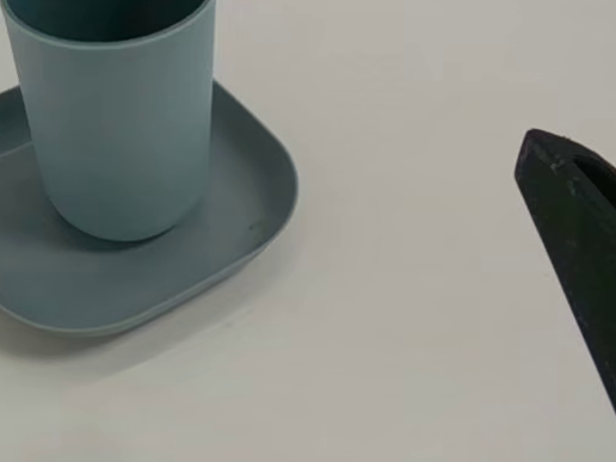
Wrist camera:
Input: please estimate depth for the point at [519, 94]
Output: around 39.3 cm
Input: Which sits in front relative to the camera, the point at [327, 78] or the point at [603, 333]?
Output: the point at [603, 333]
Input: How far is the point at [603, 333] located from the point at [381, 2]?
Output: around 35.3 cm
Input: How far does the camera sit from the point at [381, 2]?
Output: around 43.5 cm
